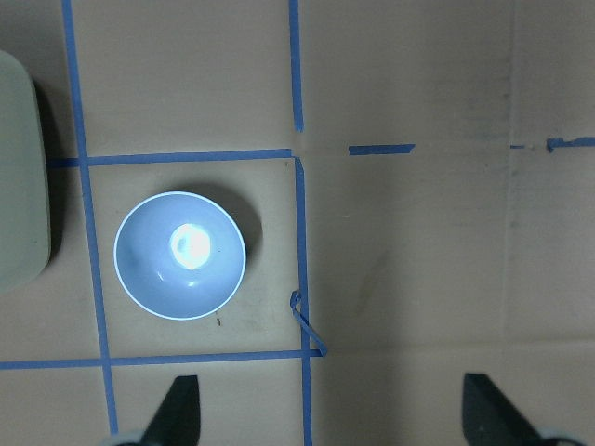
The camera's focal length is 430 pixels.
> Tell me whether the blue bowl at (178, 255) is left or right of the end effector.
left
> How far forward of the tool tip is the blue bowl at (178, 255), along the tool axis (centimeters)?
33.7
